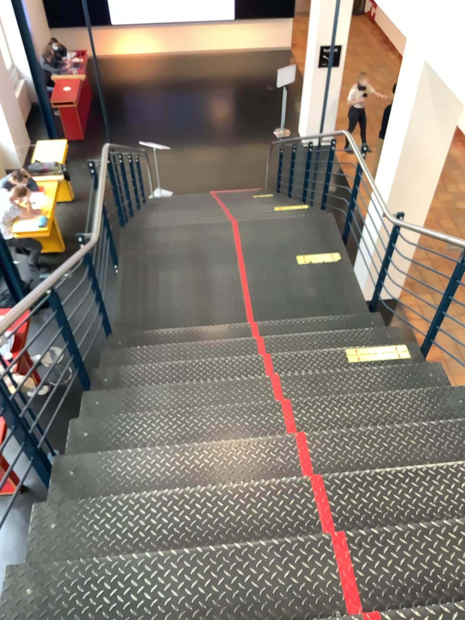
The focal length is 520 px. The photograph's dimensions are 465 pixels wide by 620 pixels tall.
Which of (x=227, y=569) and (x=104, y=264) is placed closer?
(x=227, y=569)

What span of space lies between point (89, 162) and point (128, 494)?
120 inches

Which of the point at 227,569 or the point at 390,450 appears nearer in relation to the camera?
the point at 227,569

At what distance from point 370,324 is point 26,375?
8.74ft

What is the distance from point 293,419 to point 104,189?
2685 mm

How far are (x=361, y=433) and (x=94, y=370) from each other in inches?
69.5

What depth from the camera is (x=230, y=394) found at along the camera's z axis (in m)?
2.95

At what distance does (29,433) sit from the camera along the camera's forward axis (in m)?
2.13

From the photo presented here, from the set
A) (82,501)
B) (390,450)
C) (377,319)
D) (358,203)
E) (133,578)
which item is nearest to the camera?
(133,578)

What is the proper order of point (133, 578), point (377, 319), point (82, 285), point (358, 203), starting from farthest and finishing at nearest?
point (358, 203) > point (377, 319) > point (82, 285) > point (133, 578)

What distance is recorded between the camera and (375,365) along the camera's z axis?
3.30 metres

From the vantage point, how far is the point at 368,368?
327 cm

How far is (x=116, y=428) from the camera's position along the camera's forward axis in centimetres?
267

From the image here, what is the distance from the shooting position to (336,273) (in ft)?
15.7

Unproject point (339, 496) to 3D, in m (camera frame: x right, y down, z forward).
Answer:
(0.43, 0.77, 2.07)

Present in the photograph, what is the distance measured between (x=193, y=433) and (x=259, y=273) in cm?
235

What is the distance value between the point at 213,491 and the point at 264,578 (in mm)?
494

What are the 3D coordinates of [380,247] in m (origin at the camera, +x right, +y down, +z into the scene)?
(1.19, -0.45, 4.14)

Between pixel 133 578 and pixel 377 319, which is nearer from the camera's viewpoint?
pixel 133 578

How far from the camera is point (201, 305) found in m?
4.44

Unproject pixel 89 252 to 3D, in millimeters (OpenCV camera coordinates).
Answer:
(-1038, -378, 3801)

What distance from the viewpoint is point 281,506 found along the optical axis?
2031mm

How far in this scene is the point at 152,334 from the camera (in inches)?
158
